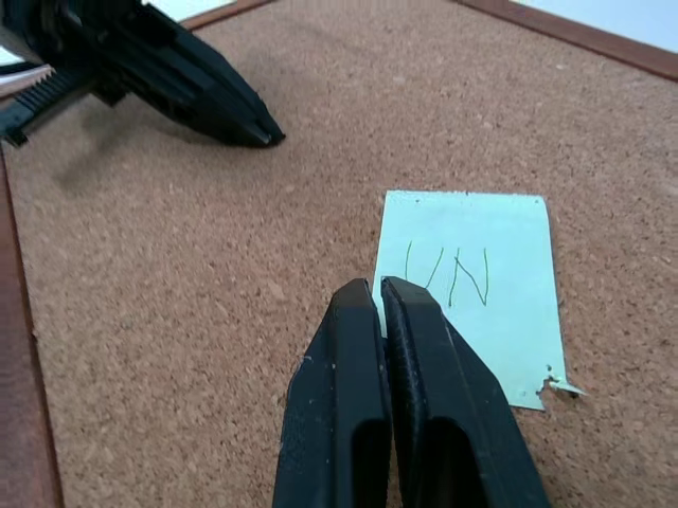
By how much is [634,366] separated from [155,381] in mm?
125

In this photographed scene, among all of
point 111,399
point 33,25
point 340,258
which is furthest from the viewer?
point 33,25

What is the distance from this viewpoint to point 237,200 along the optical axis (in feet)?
0.52

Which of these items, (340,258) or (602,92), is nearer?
(340,258)

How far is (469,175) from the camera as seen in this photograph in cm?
15.2

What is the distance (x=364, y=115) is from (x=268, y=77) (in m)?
0.07

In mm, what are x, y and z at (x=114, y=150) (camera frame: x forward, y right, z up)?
(189, -99, 47)

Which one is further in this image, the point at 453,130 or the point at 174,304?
the point at 453,130

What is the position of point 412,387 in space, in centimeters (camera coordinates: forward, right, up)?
(6.5, 1.3, -2.1)

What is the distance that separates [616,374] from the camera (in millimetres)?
102

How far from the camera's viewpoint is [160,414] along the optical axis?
10.9cm

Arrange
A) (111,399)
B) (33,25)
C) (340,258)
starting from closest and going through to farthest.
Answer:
(111,399) → (340,258) → (33,25)

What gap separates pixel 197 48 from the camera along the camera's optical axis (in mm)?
166

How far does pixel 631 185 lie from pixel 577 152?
2.2 centimetres

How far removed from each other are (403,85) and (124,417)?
17.4 cm

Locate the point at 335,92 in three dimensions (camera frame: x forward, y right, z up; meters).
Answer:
(0.199, 0.001, 0.077)

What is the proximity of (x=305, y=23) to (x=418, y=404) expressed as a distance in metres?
0.25

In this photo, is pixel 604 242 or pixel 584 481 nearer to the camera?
pixel 584 481

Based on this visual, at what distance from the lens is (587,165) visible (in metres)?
0.15

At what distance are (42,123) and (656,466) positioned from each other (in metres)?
0.23

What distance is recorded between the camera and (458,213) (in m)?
0.14

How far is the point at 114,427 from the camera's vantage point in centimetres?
10.8

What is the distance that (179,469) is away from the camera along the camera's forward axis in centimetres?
9.9
